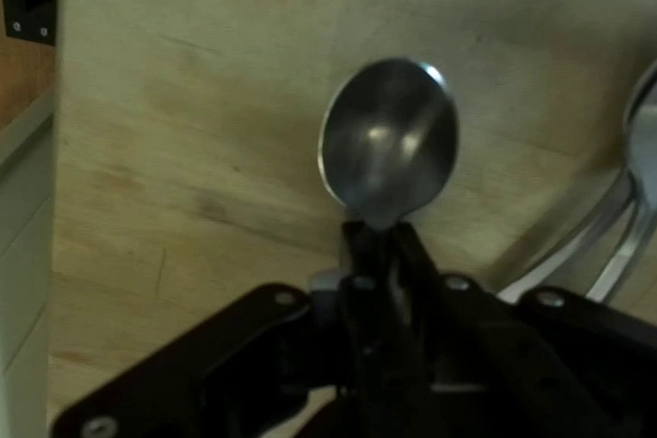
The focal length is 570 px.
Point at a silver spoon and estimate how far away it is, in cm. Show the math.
Pixel: (390, 141)
Edge pixels: (322, 179), (452, 101)
Apparent size = sqrt((452 - 322)^2 + (179 - 101)^2) = 152 px
Real size ≈ 3.9 cm
Distance = focal length * real size / apparent size = 570 * 3.9 / 152 = 14.6 cm
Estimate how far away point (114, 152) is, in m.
0.164
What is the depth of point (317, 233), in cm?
17.3
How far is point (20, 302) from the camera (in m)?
0.672
